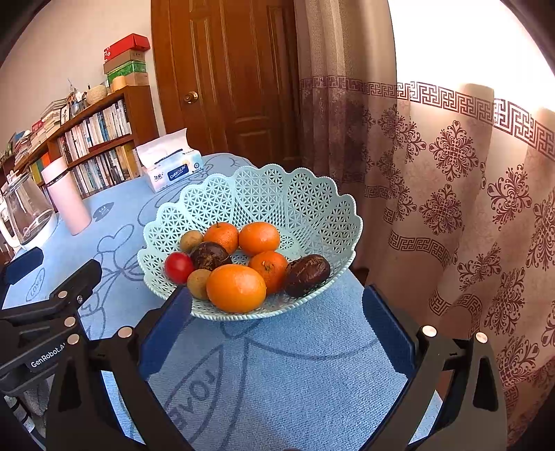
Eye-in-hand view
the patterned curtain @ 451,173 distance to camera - 36.5 centimeters
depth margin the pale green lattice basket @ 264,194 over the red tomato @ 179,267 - 11.2 centimeters
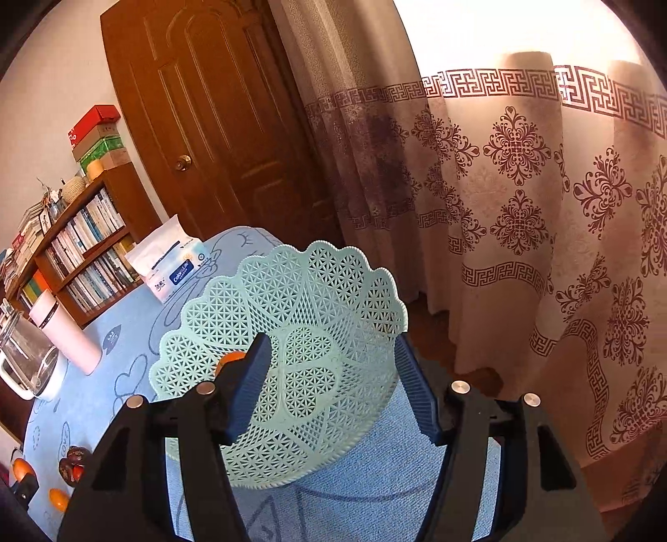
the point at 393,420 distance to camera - 14.6 centimeters
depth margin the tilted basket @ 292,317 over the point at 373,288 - 5.3 centimeters
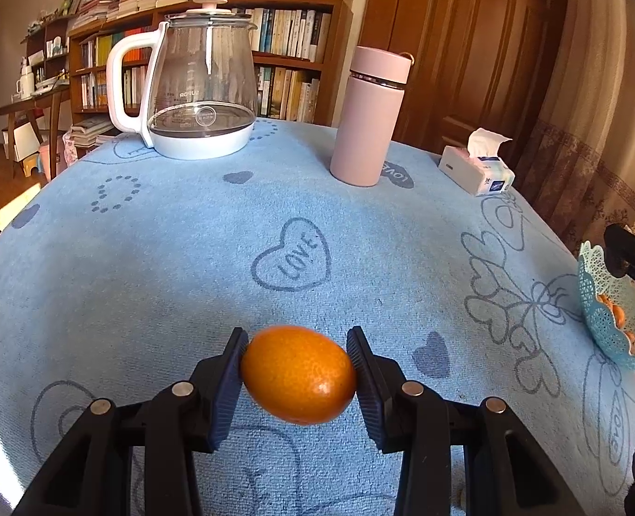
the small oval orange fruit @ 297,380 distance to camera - 8.6 centimeters
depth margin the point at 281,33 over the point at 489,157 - 41.4 centimeters
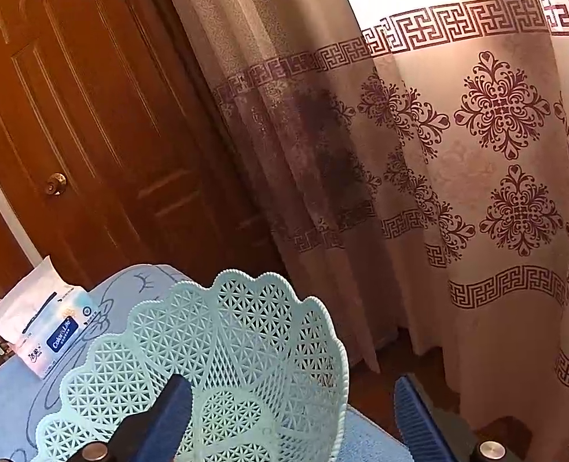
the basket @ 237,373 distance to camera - 22.5 centimeters
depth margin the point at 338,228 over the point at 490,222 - 37.0 centimeters
